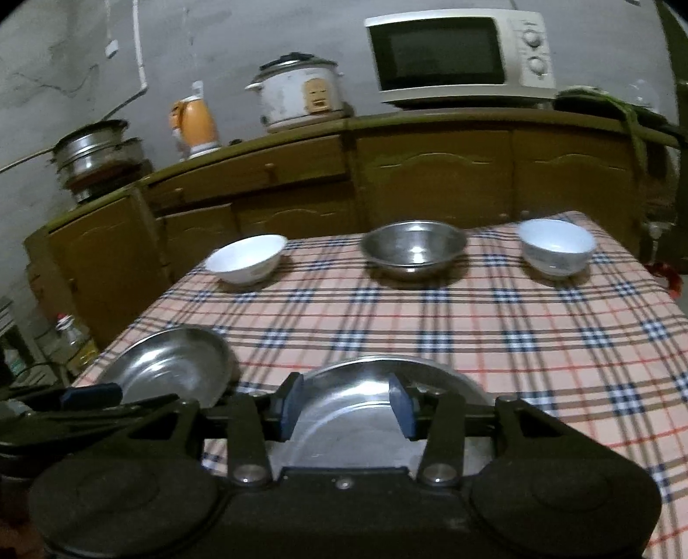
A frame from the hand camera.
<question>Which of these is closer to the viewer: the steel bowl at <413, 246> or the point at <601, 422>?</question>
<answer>Comparing the steel bowl at <413, 246> with the point at <601, 422>, the nearer to the camera is the point at <601, 422>.</answer>
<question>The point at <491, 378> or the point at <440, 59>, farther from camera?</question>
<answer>Checking the point at <491, 378> against the point at <440, 59>, the farther from the camera turns out to be the point at <440, 59>.</answer>
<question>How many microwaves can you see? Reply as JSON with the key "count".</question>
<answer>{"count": 1}</answer>
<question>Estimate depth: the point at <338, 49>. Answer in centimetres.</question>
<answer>The distance from the camera to the point at <338, 49> comes out to 103.6 centimeters.</answer>
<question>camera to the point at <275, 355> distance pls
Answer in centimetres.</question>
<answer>Seen from the camera, the point at <275, 355> lies at a depth of 37.9 centimeters.</answer>
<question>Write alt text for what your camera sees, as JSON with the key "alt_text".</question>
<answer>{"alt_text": "A robot gripper in front of a checked tablecloth set with metal and white bowls, with kitchen appliances on a wooden counter behind."}</answer>
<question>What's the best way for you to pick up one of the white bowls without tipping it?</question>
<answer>Grip it gently by the rim and lift it straight up, keeping it level.</answer>
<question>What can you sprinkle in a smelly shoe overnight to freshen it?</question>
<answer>Baking soda</answer>
